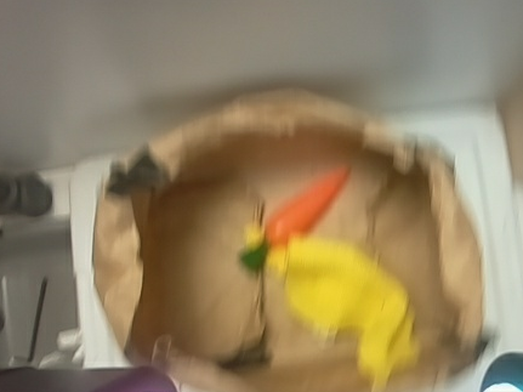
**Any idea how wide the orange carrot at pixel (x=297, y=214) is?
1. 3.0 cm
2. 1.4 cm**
1

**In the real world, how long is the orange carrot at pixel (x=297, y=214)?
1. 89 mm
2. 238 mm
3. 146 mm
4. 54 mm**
1

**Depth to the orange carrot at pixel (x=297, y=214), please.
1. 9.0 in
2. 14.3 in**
2

